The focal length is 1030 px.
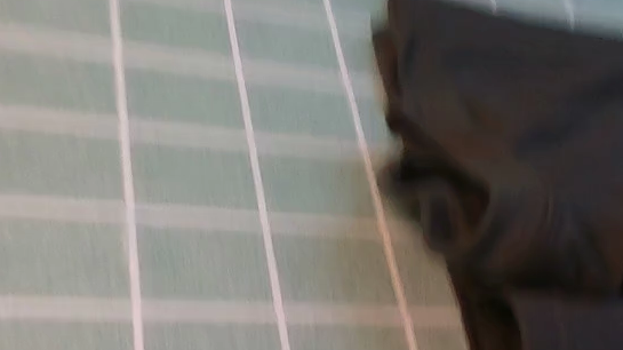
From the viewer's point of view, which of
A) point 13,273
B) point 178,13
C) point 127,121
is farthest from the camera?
point 178,13

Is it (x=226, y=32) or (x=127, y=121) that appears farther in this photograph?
(x=226, y=32)

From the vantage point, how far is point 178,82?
408 millimetres

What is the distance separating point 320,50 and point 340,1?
0.036m

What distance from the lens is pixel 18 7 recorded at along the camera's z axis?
40.8 centimetres

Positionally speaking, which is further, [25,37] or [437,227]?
[25,37]

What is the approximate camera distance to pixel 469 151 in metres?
0.352

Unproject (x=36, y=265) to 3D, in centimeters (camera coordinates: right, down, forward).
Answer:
(-8.5, 2.9, 34.0)

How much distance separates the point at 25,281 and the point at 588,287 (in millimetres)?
181

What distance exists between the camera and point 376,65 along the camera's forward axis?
1.476 ft

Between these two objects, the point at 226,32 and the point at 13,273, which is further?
the point at 226,32

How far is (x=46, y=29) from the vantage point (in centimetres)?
40.6

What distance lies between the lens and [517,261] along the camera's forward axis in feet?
1.087

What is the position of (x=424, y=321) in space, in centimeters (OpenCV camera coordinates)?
(4.0, 5.3, 36.9)

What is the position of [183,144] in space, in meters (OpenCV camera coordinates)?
(-0.046, -0.011, 0.389)

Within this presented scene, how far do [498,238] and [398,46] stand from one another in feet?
0.475

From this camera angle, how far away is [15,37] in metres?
0.398

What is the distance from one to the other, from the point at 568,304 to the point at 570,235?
0.023 m

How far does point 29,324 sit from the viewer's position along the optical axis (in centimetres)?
32.6

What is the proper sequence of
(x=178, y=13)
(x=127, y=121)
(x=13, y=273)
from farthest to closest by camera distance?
(x=178, y=13) → (x=127, y=121) → (x=13, y=273)

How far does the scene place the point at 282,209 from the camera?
383 millimetres

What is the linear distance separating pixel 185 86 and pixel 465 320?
140 millimetres

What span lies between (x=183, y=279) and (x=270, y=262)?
0.032m
